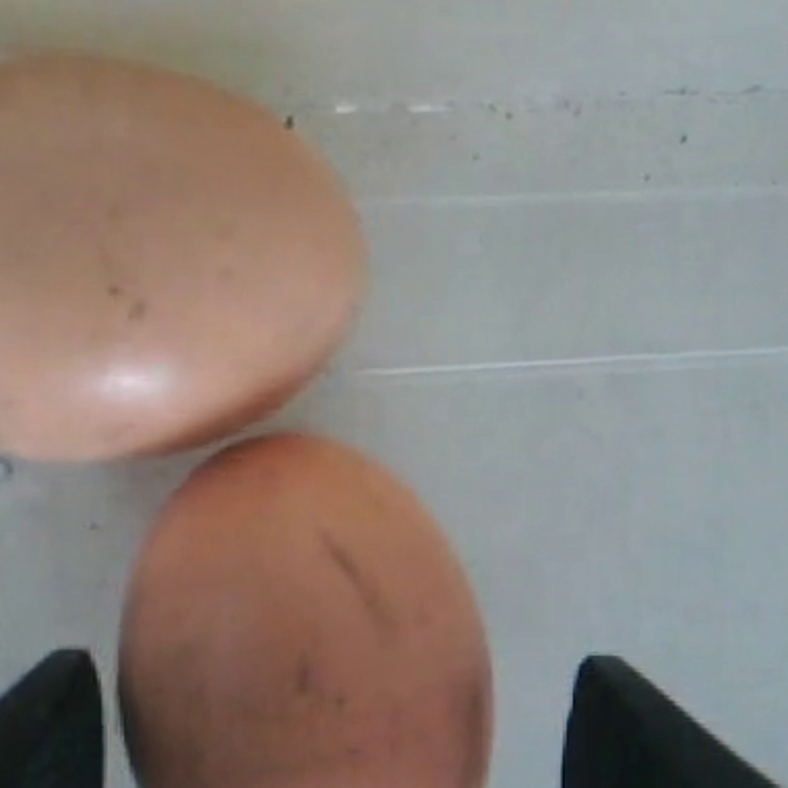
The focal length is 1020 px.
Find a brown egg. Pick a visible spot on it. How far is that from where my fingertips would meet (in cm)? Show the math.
Where the fingertips would meet: at (340, 723), depth ≈ 12.0 cm
Brown egg: at (305, 671), depth ≈ 10.6 cm
Forward = object depth - fingertip depth = 10.6 - 12.0 = -1.4 cm
Right of the fingertips ≈ -0.4 cm
Down from the fingertips ≈ -0.9 cm
Total distance = √(forward² + right² + down²) = √((-1.4)² + (-0.4)² + (-0.9)²) = 1.7 cm
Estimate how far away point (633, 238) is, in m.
0.15
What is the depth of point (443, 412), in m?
0.15
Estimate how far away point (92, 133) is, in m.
0.11
